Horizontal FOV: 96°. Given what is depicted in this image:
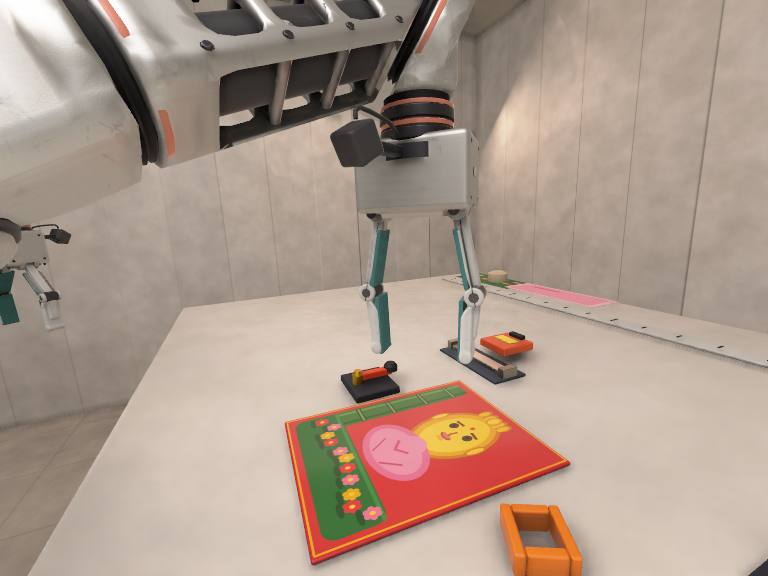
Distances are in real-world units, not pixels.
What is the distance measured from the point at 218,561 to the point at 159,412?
1.231 ft

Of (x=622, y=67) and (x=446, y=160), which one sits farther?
(x=622, y=67)

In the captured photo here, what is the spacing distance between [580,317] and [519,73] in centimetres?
201.2

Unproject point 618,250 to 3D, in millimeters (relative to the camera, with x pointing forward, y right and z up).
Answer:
(1868, 1264, 202)

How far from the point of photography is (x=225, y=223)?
2199mm

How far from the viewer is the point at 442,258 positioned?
9.450 ft

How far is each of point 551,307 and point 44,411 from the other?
107.41 inches

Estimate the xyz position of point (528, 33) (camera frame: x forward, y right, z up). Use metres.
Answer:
(2.229, 0.929, 1.637)

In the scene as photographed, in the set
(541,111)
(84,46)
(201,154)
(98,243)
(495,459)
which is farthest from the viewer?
(541,111)

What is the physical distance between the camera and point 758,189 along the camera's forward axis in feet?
4.418

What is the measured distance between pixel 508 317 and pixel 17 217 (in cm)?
110.4

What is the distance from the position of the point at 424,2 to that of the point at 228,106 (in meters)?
0.163

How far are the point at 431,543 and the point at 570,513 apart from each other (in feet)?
0.528

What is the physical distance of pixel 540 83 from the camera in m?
2.191

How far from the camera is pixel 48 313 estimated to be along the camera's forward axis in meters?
0.614

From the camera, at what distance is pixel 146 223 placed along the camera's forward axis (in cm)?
203.5

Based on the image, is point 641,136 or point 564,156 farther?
point 564,156

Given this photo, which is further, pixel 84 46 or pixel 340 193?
pixel 340 193

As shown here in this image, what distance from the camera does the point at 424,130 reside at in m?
0.268

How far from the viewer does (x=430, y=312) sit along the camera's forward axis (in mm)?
1193

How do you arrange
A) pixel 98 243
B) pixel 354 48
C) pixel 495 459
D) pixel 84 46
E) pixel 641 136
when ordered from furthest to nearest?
pixel 98 243 → pixel 641 136 → pixel 495 459 → pixel 354 48 → pixel 84 46

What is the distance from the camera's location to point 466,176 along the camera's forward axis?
263 millimetres

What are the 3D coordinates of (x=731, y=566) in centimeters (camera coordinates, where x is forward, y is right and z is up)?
(32.1, 32.2, -25.8)
